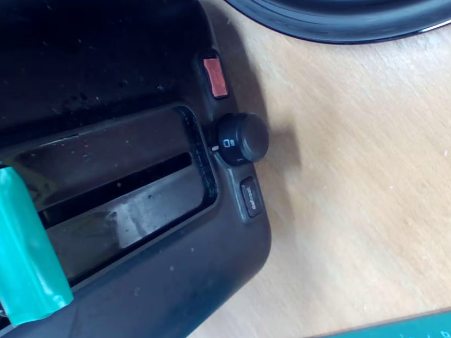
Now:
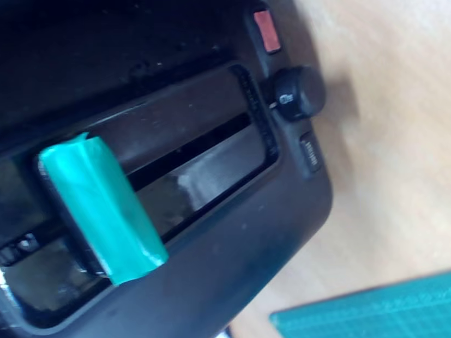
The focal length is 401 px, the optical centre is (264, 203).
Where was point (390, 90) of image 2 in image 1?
[330, 145]
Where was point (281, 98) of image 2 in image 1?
[224, 142]
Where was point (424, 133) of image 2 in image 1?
[359, 187]
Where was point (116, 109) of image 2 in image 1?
[43, 138]
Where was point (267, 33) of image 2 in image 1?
[215, 79]
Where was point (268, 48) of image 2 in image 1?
[215, 93]
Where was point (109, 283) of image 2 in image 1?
[7, 323]
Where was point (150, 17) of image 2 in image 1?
[92, 51]
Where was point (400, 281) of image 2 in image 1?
[333, 331]
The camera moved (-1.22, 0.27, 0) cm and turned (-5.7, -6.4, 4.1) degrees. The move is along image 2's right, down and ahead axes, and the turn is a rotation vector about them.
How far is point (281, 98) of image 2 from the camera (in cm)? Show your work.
In image 1: (224, 142)
Lens distortion: small
Without the rotation = (224, 142) rotated by (5.7, 6.4, -4.1) degrees = (263, 102)
Shift in x = 263 - 281 = -18 px
Pixels from centre = 263 - 264 = -1 px
Depth = (focal length * move right - pixels from centre * move ahead) / shift = (401 * (-1.22) - (-1) * 0) / (-18) = (-489.22 - 0) / (-18) = -489.22 / (-18) = 27.2 cm
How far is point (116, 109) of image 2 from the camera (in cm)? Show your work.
In image 1: (43, 138)
Lens distortion: small
Without the rotation = (43, 138) rotated by (5.7, 6.4, -4.1) degrees = (90, 115)
Shift in x = 90 - 116 = -26 px
Pixels from centre = 90 - 264 = -174 px
Depth = (focal length * move right - pixels from centre * move ahead) / shift = (401 * (-1.22) - (-174) * 0) / (-26) = (-489.22 - 0) / (-26) = -489.22 / (-26) = 18.8 cm
